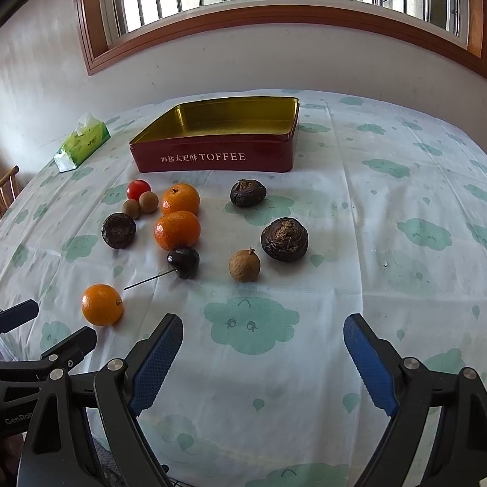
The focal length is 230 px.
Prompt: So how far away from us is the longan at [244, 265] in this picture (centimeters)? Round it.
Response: About 17cm.

